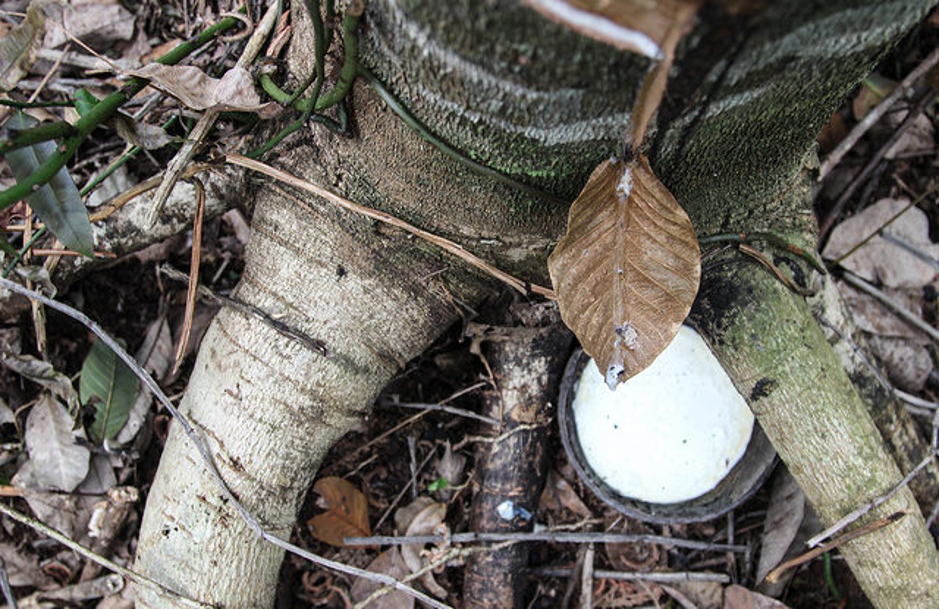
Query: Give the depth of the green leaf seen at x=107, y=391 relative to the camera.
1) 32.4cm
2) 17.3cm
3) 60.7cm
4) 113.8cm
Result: 3) 60.7cm
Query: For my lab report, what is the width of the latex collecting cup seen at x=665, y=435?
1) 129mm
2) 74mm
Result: 1) 129mm
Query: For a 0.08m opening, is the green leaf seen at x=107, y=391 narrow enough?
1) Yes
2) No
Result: 1) Yes
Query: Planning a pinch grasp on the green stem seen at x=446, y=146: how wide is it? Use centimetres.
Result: 0.5cm
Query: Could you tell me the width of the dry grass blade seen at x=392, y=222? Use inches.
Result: 0.2in
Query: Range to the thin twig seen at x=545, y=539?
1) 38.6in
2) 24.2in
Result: 2) 24.2in
